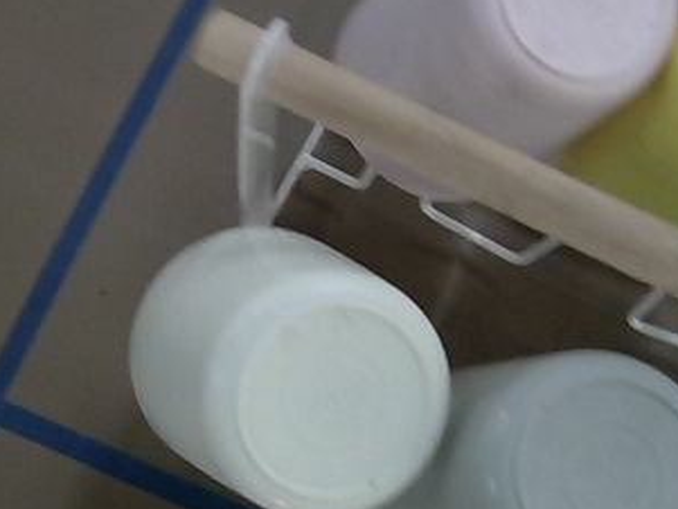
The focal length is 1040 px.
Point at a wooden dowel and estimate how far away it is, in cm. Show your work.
Location: (438, 147)
Endpoints: (624, 271), (650, 216)
Size in pixels = sqrt((650 - 624)^2 + (271 - 216)^2) = 61 px
True size: about 1.3 cm
Distance = focal length * true size / size in pixels = 1040 * 1.3 / 61 = 22.2 cm
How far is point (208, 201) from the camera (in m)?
0.405
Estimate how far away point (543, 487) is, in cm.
22.4
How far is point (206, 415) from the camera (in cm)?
23.4
